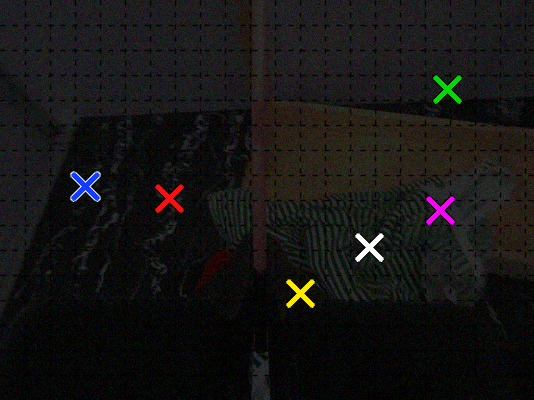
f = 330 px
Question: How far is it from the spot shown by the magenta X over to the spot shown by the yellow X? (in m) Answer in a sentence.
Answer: The 3D distance between the spot shown by the magenta X and the spot shown by the yellow X comes to 0.400 m.

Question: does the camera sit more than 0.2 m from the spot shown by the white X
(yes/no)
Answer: Yes

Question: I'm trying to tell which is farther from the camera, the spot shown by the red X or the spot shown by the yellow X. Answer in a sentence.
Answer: Of the two, the spot shown by the red X and the spot shown by the yellow X, the farther is the spot shown by the red X.

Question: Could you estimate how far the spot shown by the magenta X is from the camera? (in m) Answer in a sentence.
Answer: In this image, the depth of the spot shown by the magenta X is roughly 0.420 m.

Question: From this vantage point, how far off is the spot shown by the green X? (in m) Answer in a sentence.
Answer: The distance from the camera to the spot shown by the green X is 0.610 m.

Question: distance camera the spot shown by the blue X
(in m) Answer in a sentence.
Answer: Looking through the camera, the spot shown by the blue X is about 0.601 m away.

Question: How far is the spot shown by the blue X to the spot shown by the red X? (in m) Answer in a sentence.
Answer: The spot shown by the blue X and the spot shown by the red X are 0.170 m apart.

